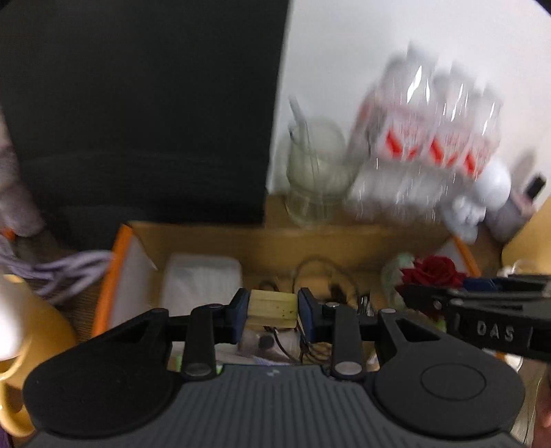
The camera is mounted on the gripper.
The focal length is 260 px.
* **the spot at [292, 27] depth value:** 18.9 centimeters.
* **the spot at [387, 395] camera distance:** 4.6 centimeters.
* **the spot at [259, 115] distance from viewpoint:** 15.0 centimeters.
